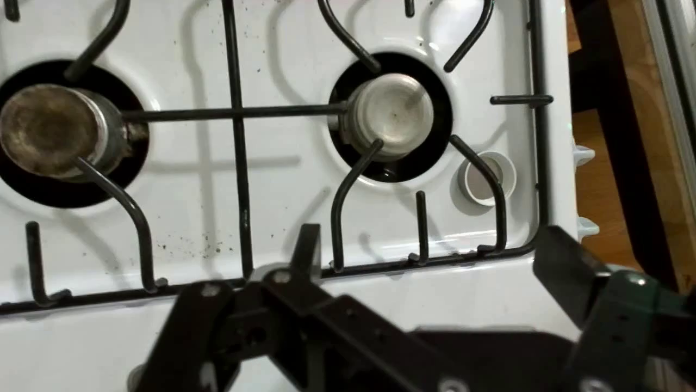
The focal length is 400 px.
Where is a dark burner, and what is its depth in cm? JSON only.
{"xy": [49, 130], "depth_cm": 26.2}
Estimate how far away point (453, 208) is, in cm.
32.7
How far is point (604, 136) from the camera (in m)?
0.538
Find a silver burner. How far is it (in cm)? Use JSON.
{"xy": [394, 115], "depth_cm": 30.0}
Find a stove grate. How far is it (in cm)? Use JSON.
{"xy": [240, 163], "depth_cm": 29.9}
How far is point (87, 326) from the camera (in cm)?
25.9
